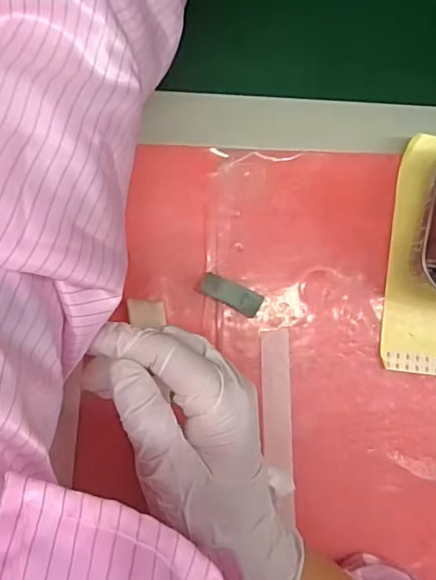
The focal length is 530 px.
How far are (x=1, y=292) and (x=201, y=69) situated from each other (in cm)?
76.9

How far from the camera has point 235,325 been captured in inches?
13.98

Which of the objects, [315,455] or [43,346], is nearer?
[43,346]

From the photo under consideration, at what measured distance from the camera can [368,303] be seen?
362 millimetres

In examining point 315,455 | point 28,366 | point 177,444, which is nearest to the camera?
point 28,366

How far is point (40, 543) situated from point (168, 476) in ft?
0.311

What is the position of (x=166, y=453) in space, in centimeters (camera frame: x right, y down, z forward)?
(-2.1, 6.9, 22.3)

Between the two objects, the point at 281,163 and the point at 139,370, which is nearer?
the point at 139,370

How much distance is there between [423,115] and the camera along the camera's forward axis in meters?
0.478

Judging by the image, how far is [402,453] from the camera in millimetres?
363

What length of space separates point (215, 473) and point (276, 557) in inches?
2.74

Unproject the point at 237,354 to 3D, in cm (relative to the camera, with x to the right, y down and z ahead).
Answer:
(1.3, 4.4, 35.6)

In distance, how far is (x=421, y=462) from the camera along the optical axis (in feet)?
1.194

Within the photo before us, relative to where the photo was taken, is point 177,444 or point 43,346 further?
point 177,444

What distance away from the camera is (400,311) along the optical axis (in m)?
0.364

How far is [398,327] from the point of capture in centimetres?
36.4

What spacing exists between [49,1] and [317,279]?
0.745ft

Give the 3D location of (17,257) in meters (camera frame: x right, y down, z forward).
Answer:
(-0.068, -0.011, 0.181)

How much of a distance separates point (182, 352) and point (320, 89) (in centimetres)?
70.6

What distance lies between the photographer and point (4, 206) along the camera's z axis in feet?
0.591

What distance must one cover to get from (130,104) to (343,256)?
19.2 centimetres

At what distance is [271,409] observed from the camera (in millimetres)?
356

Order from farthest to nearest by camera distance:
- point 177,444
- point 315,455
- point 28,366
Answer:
point 315,455 → point 177,444 → point 28,366
